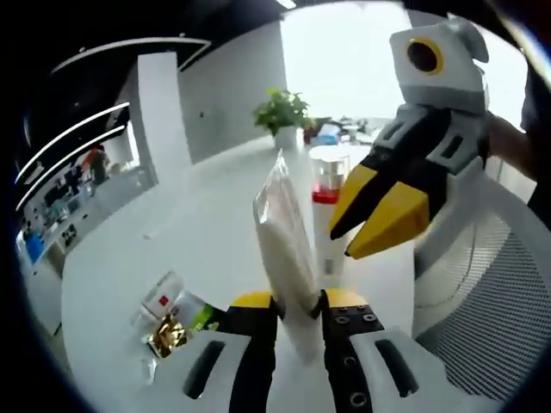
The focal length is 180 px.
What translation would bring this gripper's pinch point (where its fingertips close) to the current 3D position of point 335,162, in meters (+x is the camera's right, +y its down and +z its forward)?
(0.039, -0.094, 0.029)

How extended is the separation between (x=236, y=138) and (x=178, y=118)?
1020 millimetres

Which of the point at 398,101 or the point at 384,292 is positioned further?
the point at 398,101

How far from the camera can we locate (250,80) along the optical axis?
204.3 centimetres

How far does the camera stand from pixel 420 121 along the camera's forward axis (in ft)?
0.31

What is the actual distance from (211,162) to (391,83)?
6.813 ft

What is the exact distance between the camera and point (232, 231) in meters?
0.36

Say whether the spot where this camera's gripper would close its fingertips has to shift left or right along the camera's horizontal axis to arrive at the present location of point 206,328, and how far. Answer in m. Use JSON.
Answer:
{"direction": "left", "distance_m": 0.105}

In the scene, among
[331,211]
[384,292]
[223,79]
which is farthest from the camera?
[223,79]

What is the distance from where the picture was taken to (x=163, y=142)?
6.451 ft

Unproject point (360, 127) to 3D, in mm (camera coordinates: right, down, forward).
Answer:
(488, -617, 1170)

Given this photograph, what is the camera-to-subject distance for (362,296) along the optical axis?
203mm

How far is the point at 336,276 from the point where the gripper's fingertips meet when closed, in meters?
0.12

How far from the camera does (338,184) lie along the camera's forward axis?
16.5 cm

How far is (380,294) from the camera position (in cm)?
19.9

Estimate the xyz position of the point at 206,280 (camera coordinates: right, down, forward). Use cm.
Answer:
(-13.7, 10.8, 25.0)

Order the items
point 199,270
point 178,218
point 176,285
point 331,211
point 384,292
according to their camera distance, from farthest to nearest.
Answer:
point 178,218, point 199,270, point 176,285, point 384,292, point 331,211

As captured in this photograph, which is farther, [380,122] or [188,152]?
[188,152]

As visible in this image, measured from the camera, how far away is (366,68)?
1.51m

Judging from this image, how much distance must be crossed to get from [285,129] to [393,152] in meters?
0.91

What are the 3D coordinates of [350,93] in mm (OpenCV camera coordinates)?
(686, -1420, 1771)

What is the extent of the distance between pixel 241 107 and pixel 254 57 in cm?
81.0

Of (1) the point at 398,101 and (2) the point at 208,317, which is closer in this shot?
(2) the point at 208,317

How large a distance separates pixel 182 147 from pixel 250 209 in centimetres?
265.9

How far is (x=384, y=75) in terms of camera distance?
57.96 inches

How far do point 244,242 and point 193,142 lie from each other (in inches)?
131.37

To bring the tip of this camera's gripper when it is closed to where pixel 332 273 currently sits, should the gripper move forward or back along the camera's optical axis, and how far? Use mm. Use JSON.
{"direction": "forward", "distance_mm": 96}
